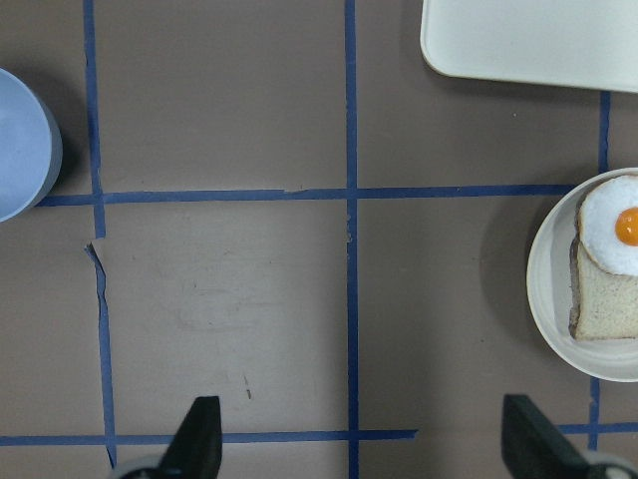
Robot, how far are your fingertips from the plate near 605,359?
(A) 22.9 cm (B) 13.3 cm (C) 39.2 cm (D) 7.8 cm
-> (C)
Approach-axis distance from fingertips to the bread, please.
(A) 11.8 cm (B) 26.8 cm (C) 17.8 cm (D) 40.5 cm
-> (B)
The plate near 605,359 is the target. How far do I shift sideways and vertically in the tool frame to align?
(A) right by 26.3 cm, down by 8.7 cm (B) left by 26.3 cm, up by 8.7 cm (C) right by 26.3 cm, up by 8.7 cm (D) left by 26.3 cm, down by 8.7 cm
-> (A)
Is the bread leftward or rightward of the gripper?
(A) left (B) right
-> (B)
